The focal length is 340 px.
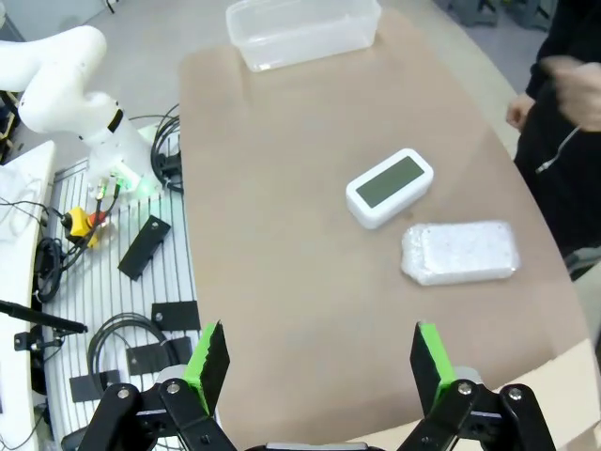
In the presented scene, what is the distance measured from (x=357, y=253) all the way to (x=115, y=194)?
1.947 feet

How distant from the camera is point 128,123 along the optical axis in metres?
0.695

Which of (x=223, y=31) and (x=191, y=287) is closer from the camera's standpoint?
(x=191, y=287)

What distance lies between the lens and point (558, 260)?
0.454 meters

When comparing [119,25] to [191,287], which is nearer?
[191,287]

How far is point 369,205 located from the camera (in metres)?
0.488

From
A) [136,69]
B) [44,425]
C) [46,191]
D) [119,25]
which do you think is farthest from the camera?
[119,25]

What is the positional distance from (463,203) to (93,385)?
81.9cm

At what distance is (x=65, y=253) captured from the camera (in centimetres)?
71.1

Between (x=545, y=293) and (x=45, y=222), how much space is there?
118.6 centimetres

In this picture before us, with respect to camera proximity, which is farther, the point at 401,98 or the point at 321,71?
the point at 321,71

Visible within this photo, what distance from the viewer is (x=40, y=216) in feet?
2.489

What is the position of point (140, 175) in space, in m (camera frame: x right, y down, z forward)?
(-0.397, -0.144, 0.771)

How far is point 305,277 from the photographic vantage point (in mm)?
505

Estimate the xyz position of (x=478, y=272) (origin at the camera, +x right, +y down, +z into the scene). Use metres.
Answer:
(0.245, 0.054, 0.427)

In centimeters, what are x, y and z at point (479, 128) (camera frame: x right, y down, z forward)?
(34.2, -20.2, 57.2)

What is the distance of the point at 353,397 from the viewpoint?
1.403ft

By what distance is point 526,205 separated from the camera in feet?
1.640

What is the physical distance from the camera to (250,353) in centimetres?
47.1

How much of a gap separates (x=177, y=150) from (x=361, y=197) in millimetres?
519

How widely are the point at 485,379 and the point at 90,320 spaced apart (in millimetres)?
805

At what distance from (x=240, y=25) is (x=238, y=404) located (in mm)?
788

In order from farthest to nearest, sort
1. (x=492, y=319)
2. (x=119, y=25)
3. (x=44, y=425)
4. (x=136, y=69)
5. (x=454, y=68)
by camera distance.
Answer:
1. (x=119, y=25)
2. (x=136, y=69)
3. (x=454, y=68)
4. (x=44, y=425)
5. (x=492, y=319)
